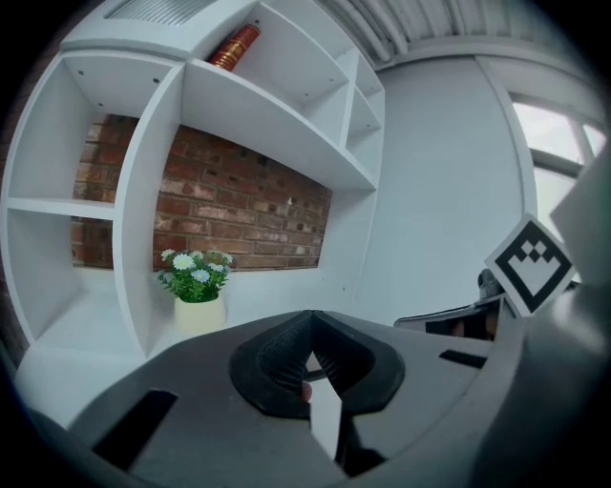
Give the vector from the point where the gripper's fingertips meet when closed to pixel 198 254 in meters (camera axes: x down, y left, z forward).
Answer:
(-0.026, 0.271, 0.186)

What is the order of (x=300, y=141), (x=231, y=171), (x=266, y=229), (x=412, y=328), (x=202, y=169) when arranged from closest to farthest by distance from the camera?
(x=412, y=328) → (x=300, y=141) → (x=202, y=169) → (x=231, y=171) → (x=266, y=229)

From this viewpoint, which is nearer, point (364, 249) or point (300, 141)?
point (300, 141)

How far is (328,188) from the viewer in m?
0.69

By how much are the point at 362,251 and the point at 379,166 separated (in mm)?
385

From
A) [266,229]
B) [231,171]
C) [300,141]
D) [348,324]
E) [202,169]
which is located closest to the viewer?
[348,324]

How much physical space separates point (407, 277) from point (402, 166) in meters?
0.53

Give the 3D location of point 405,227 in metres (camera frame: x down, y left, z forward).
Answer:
(-0.073, -0.434, 0.569)

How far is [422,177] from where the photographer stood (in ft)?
1.74

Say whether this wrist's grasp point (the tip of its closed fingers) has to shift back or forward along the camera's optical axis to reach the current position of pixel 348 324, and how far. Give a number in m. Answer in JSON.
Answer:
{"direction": "back", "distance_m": 0.027}

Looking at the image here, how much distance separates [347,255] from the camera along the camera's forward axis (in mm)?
643

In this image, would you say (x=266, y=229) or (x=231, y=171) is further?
(x=266, y=229)

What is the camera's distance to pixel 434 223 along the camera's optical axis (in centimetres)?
51.4

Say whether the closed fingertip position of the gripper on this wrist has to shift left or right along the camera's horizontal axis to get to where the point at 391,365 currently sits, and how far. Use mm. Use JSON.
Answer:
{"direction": "right", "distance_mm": 25}

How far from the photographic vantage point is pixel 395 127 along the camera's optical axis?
1.904ft

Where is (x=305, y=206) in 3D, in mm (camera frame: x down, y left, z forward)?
(-187, 14, 704)

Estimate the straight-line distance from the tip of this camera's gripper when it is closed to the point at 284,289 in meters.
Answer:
0.51

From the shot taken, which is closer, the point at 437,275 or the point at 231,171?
the point at 231,171

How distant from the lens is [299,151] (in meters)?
0.39

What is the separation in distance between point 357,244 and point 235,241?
504mm

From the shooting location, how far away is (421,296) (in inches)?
20.99

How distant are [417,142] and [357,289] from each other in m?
0.80

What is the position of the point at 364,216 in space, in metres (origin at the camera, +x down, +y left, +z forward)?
(-0.118, -0.246, 0.599)

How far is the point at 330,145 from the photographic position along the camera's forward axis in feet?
1.08

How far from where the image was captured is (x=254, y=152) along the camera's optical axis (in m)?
0.47

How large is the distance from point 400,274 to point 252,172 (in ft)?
2.46

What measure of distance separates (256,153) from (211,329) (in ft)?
1.92
